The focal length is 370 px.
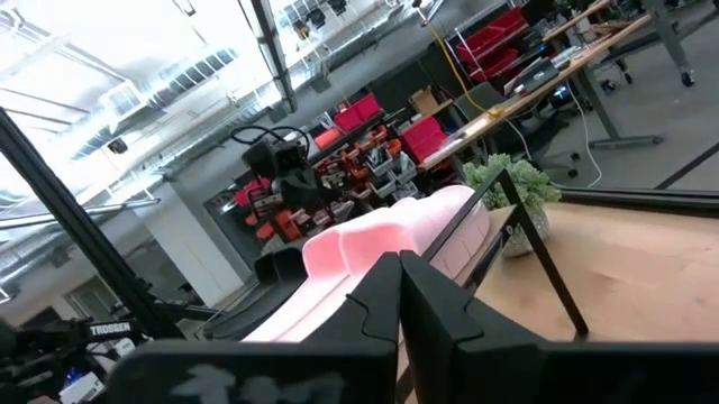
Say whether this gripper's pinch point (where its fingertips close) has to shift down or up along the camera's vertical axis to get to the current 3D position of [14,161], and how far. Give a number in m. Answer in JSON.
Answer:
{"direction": "up", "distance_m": 0.093}

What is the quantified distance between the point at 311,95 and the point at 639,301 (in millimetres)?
5027

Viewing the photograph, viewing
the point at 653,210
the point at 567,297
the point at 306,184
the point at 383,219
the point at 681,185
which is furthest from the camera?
the point at 681,185

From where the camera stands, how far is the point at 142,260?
4.905 m

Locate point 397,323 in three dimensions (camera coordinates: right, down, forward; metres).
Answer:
(0.006, 0.021, 0.062)

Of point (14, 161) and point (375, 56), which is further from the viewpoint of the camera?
point (375, 56)

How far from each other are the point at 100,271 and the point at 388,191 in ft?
5.845

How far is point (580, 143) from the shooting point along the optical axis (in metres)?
3.103

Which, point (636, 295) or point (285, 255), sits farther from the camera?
point (285, 255)

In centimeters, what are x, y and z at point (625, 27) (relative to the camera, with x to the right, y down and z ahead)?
(177.6, -119.1, 240.4)

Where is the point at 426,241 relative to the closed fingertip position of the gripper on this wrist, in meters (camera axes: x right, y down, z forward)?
(0.035, 0.008, 0.142)

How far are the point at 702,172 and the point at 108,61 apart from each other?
447.0 cm

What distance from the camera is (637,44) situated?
10.820 feet

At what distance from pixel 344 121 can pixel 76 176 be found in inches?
138.70

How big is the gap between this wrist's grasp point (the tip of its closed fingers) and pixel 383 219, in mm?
158

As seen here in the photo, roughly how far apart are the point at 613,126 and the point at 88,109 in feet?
15.654

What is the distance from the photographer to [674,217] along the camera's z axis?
1.303 feet

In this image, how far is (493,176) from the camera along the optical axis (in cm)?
30.4

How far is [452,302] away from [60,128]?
15.212ft

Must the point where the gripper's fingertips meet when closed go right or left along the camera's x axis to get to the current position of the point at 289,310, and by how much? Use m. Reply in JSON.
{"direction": "left", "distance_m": 0.074}

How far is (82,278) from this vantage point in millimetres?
4443

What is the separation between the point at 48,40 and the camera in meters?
2.678

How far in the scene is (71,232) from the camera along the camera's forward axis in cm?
63.7

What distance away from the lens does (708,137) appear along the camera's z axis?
83.71 inches

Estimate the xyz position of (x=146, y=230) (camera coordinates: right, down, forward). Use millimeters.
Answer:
(-2948, 362, 4927)

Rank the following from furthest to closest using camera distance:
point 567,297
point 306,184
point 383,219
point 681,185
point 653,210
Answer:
1. point 681,185
2. point 306,184
3. point 653,210
4. point 567,297
5. point 383,219

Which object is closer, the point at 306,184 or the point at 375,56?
the point at 306,184
